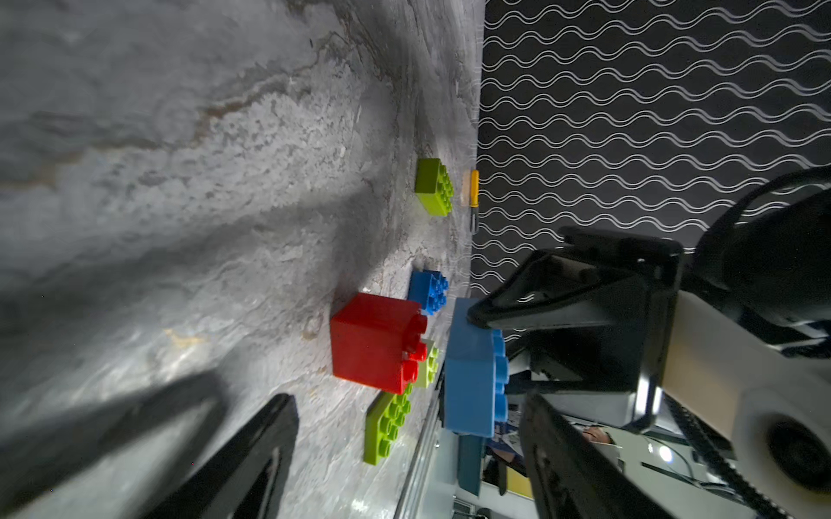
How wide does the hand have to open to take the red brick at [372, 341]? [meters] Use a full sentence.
The red brick at [372, 341] is approximately 0.04 meters in width.
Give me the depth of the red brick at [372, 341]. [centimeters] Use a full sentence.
From the viewpoint of this photo, the red brick at [372, 341] is 14 centimeters away.
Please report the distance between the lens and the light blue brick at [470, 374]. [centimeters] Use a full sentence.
The depth of the light blue brick at [470, 374] is 13 centimeters.
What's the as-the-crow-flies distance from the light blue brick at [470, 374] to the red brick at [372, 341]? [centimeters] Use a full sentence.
The estimated distance from the red brick at [372, 341] to the light blue brick at [470, 374] is 5 centimeters.
